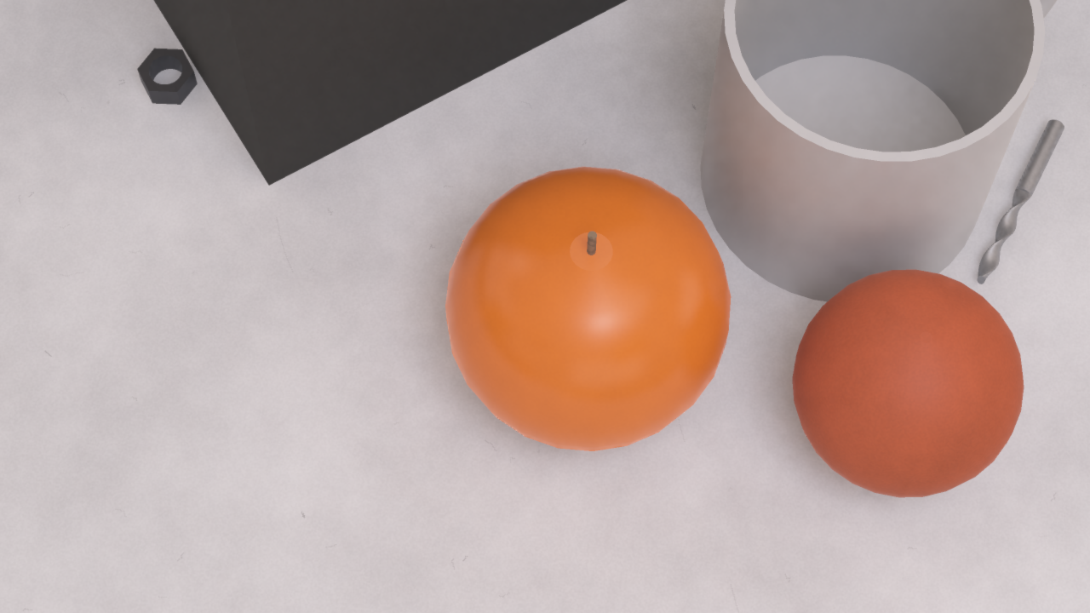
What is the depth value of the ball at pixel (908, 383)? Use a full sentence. Looking through the camera, the ball at pixel (908, 383) is about 0.611 metres away.
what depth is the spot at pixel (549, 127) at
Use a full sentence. Seen from the camera, the spot at pixel (549, 127) lies at a depth of 0.717 metres.
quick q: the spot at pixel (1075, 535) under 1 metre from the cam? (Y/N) Y
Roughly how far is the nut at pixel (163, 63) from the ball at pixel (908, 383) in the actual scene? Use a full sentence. The vector from the nut at pixel (163, 63) to the ball at pixel (908, 383) has a length of 0.271 metres.
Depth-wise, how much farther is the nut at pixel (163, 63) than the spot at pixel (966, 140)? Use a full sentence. The depth of the nut at pixel (163, 63) minus the depth of the spot at pixel (966, 140) comes out to 0.113 metres.
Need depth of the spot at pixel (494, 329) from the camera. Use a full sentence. The camera is separated from the spot at pixel (494, 329) by 0.617 metres.
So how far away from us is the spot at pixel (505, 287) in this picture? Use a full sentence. The estimated depth of the spot at pixel (505, 287) from the camera is 0.615 metres.
